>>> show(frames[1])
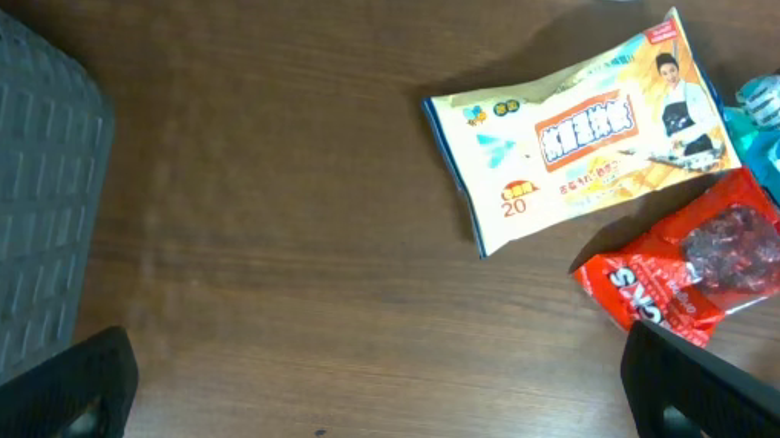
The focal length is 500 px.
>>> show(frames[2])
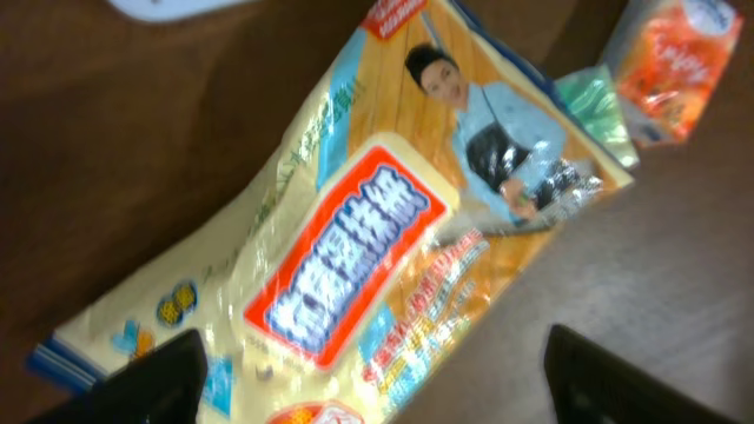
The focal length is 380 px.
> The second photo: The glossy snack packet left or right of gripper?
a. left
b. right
b. right
